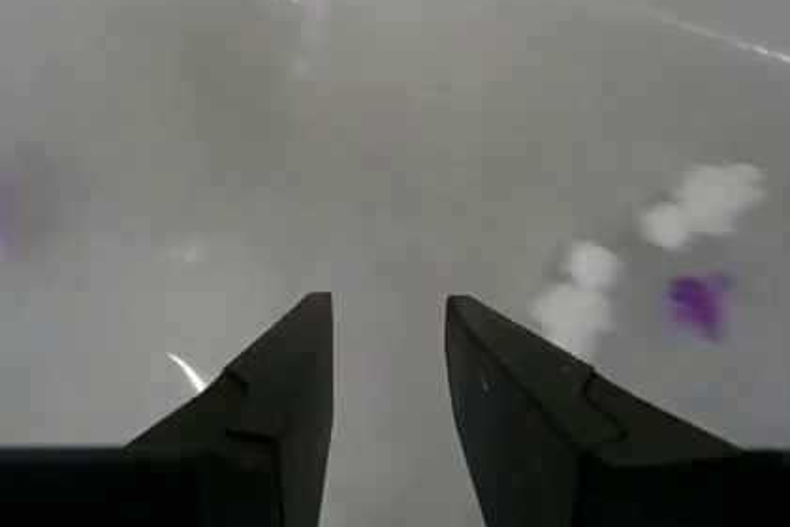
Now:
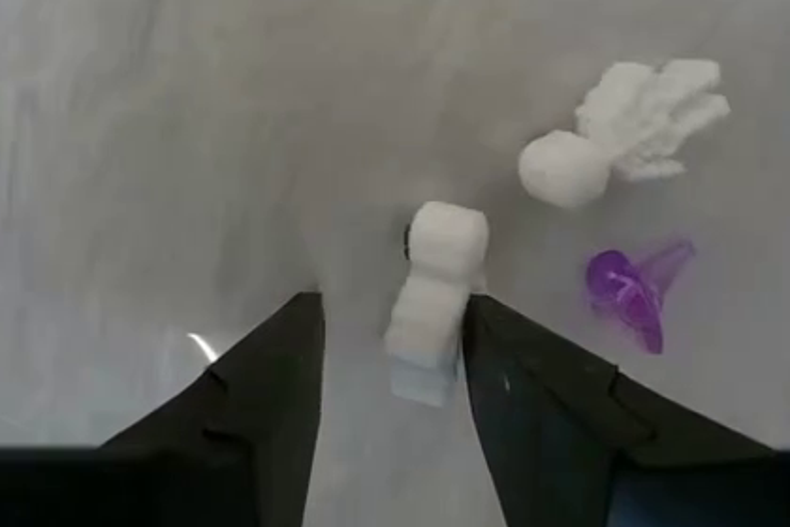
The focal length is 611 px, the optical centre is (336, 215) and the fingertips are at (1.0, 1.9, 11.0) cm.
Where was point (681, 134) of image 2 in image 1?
[730, 209]
